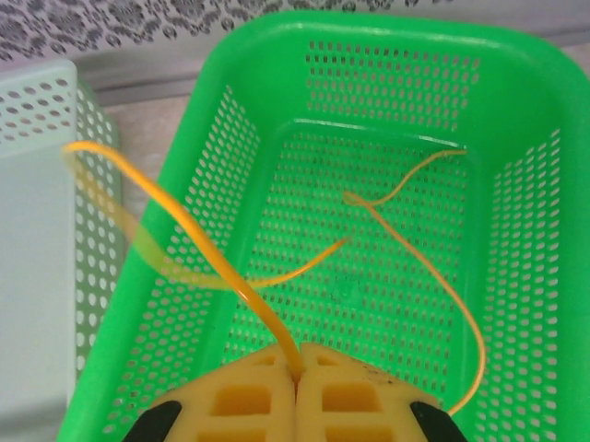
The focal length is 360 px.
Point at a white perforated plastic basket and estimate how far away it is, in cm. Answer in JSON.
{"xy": [60, 244], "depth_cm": 33.5}
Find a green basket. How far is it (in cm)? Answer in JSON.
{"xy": [314, 106], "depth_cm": 33.3}
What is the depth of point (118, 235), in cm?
31.9
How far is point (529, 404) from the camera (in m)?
0.198
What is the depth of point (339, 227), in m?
0.310
